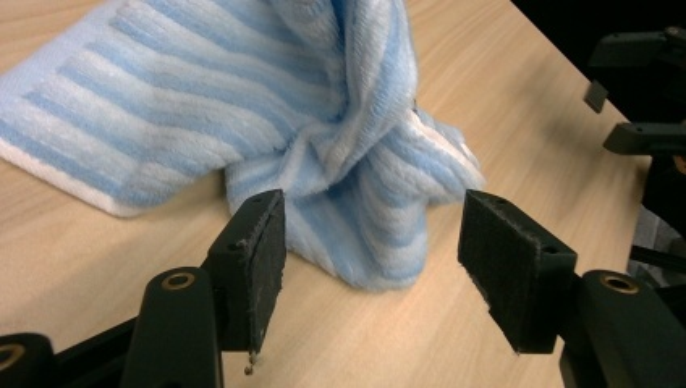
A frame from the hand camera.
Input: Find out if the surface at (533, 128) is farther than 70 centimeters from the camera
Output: nope
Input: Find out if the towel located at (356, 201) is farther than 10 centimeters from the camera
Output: yep
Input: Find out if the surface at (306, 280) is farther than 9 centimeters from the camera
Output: yep
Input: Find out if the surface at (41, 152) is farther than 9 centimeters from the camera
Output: yep
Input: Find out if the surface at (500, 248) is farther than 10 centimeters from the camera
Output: nope
